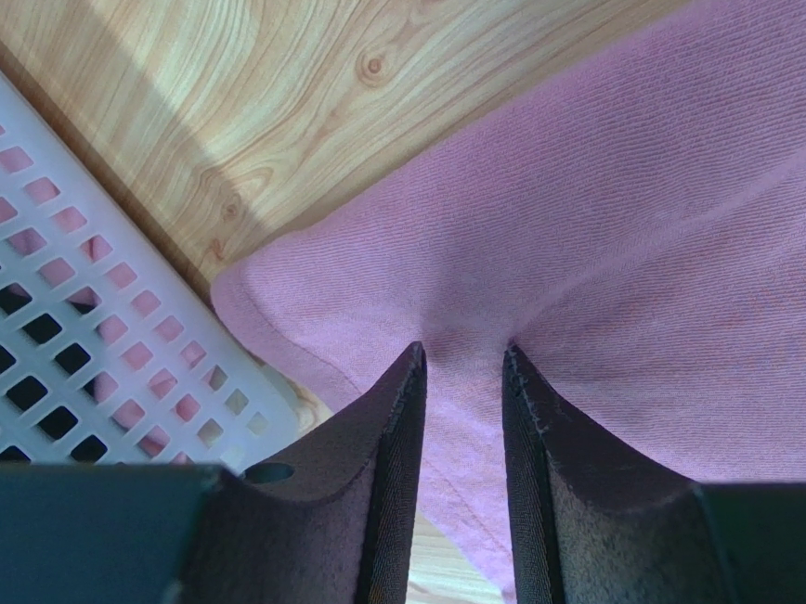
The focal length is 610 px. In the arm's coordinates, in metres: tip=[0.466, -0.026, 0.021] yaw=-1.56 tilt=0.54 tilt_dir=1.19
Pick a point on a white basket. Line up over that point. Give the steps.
White basket: pixel (113, 382)
Spot straight below the gripper: (464, 357)
Gap right in the picture ≈ -0.086 m
Gap up in the picture ≈ -0.016 m
Picture right, in the arm's axes = (cos(yaw), sin(yaw)) = (cos(-1.56), sin(-1.56)) = (0.011, -1.000)
Picture up, in the arm's axes = (-sin(yaw), cos(yaw)) = (1.000, 0.011)
Move = gap right × picture right + gap up × picture up = -0.086 × (0.011, -1.000) + (-0.016) × (1.000, 0.011) = (-0.017, 0.086) m
Target = tip + move = (0.466, -0.026) + (-0.017, 0.086) = (0.449, 0.060) m
Length of the move = √((-0.017)² + 0.086²) = 0.088 m
Lined up before moving (within 0.02 m)? 0.088 ≥ 0.02, so no
